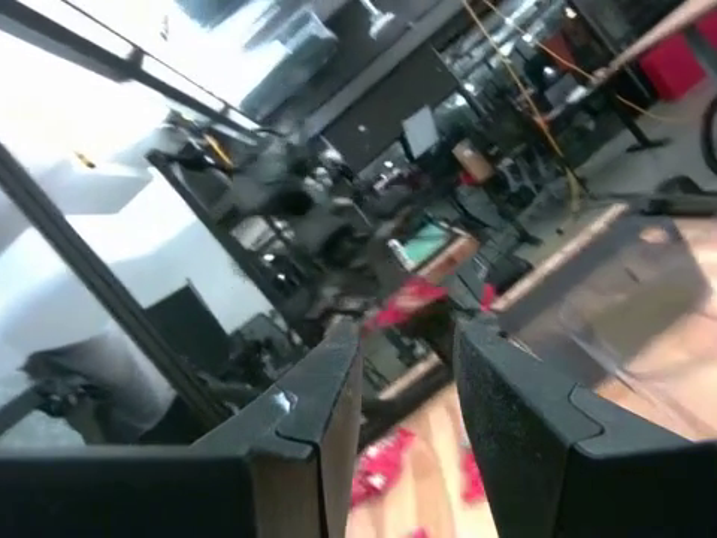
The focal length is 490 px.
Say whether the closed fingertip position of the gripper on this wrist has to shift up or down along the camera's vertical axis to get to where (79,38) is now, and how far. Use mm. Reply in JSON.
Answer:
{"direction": "up", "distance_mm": 1131}

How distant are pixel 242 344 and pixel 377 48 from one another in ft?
9.496

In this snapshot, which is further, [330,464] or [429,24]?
[429,24]

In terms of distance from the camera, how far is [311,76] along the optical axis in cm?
420.4

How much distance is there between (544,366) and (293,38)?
4305mm

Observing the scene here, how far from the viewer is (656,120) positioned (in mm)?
3859

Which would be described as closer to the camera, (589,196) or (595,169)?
(589,196)

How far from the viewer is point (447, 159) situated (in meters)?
4.158

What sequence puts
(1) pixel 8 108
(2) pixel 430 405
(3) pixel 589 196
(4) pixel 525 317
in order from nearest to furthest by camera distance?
(4) pixel 525 317 < (2) pixel 430 405 < (1) pixel 8 108 < (3) pixel 589 196

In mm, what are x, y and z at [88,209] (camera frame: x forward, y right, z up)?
(3638, -1988, 436)

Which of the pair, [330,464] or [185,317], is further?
[185,317]

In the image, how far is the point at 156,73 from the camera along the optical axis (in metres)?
3.118

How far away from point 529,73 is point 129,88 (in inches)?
118.93

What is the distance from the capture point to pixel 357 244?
0.521m

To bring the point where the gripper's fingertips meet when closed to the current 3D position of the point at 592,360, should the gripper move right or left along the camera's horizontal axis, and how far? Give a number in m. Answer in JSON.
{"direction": "right", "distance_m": 0.220}

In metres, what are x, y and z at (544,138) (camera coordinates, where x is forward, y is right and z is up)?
(4.011, 1.560, 1.095)

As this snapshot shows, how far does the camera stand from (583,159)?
161.63 inches

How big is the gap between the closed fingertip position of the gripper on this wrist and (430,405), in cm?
65.7

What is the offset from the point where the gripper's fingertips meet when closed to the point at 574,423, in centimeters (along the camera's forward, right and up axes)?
(-4.5, 1.5, -0.3)

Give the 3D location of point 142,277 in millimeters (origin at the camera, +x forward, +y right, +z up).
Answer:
(3616, -1580, -60)

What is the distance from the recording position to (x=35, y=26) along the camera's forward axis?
213.7cm

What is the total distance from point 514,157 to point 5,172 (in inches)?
154.02

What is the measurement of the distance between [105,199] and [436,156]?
8.710 feet

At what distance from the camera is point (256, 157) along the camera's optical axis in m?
0.501

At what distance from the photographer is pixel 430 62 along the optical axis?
4078mm

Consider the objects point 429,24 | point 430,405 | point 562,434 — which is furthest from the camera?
point 429,24

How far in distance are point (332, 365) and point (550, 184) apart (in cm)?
437.2
